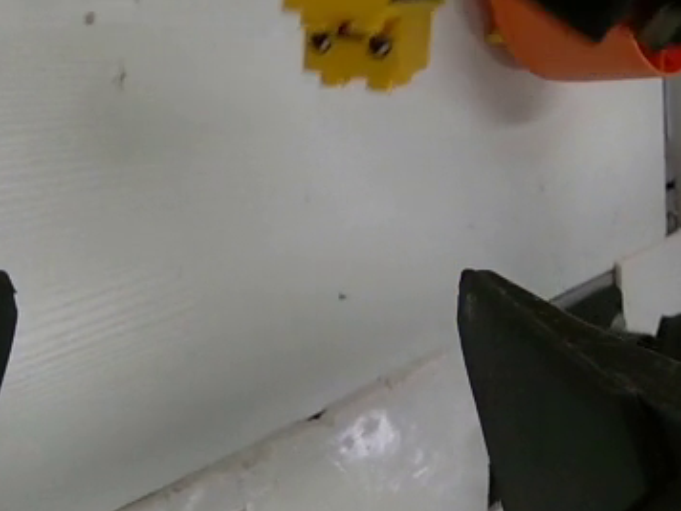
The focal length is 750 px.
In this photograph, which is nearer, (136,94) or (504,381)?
(504,381)

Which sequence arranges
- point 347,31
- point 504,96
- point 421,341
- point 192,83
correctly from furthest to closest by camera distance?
point 504,96 → point 421,341 → point 192,83 → point 347,31

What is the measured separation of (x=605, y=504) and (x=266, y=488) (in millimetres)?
309

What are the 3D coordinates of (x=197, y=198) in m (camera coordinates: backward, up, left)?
(-0.335, 0.026, 0.065)

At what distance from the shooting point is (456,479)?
502 mm

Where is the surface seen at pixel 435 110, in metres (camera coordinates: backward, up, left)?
(-0.456, 0.088, -0.056)

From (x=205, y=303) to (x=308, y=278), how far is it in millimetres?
66

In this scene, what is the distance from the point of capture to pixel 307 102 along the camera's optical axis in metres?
0.379

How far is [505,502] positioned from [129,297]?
0.219 metres

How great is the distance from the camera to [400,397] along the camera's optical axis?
0.453 metres

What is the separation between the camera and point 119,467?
318mm

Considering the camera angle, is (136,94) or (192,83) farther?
(192,83)

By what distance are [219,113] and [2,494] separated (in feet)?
0.601

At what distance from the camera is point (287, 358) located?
38.5 cm

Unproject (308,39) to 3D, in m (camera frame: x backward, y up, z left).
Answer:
(-0.226, 0.066, 0.010)

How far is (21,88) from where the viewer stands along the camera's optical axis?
270 millimetres

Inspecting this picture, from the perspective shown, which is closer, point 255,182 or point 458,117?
point 255,182

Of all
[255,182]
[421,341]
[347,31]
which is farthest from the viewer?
[421,341]

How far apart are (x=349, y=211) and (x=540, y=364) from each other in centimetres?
30.1

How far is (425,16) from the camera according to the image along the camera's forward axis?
0.227 m

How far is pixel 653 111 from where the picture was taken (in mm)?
685

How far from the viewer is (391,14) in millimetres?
214
